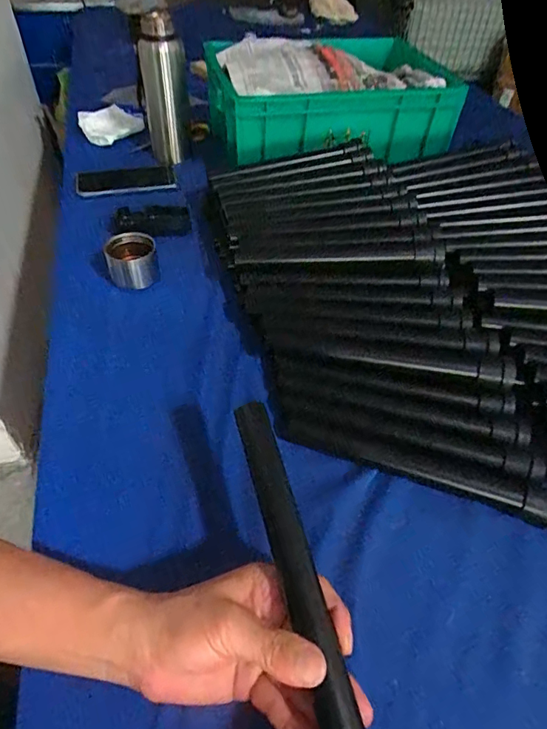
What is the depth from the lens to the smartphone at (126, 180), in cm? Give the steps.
Edge pixels: (75, 186), (175, 176)
True span across the line of sight ≈ 16.8 cm
Apparent span = √((175 - 75)² + (186 - 176)²) = 100 px
Focal length ≈ 470 px
Depth = focal length · true span / apparent span = 470 · 16.8 / 100 = 79.0 cm
